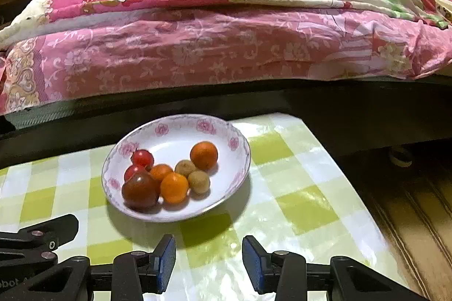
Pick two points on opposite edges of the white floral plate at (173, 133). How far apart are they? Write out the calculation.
Actual span ≈ 18.0 cm
Edge pixels: (104, 191), (248, 144)
Span in the image = √((248 − 104)² + (191 − 144)²) = 151 px
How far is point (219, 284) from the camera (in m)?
0.24
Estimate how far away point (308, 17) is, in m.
0.35
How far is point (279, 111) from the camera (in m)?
0.41
